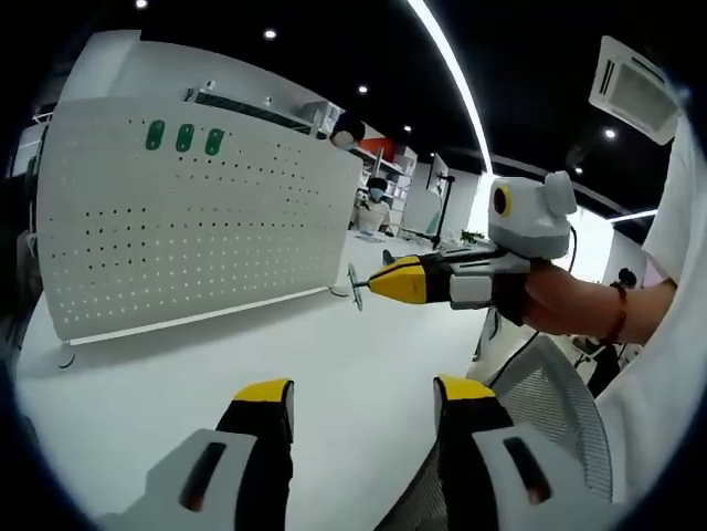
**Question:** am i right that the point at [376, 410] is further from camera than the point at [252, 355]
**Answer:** no

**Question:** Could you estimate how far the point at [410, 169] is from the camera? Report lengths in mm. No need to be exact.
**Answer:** around 4836 mm

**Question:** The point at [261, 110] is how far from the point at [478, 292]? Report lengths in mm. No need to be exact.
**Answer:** around 2597 mm

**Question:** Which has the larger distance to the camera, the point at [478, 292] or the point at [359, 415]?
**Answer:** the point at [359, 415]

